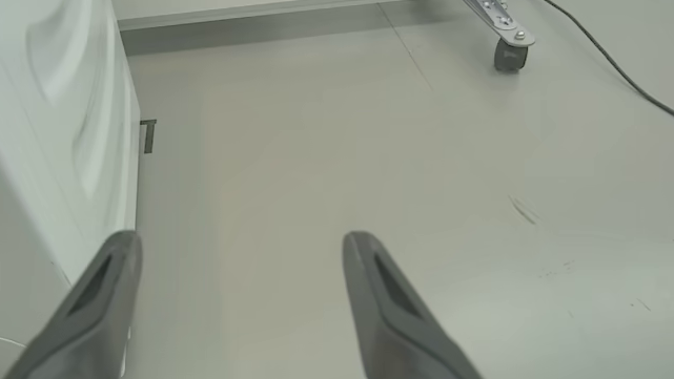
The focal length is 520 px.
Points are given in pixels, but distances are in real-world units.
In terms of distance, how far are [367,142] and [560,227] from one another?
0.739 ft

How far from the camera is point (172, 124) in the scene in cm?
67.2

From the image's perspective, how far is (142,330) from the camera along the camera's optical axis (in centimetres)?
44.6

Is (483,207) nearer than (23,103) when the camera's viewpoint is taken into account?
No

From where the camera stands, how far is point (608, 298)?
514 mm

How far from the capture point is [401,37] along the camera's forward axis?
0.86 metres

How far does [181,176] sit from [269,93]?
0.663ft

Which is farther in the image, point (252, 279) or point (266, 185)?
point (266, 185)

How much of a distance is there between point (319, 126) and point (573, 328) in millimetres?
356

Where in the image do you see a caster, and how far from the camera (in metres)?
(504, 55), 0.775 metres

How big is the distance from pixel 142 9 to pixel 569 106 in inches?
23.43

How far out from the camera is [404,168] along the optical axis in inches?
24.85

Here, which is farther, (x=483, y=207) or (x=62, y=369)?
(x=483, y=207)

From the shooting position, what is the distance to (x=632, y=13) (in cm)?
92.9

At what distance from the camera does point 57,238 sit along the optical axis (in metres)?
0.27

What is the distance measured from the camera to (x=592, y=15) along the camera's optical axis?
0.92 metres

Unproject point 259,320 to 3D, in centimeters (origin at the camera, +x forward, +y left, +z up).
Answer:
(46.5, 7.0, -11.9)

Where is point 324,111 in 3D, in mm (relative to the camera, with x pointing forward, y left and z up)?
(708, 19, 104)
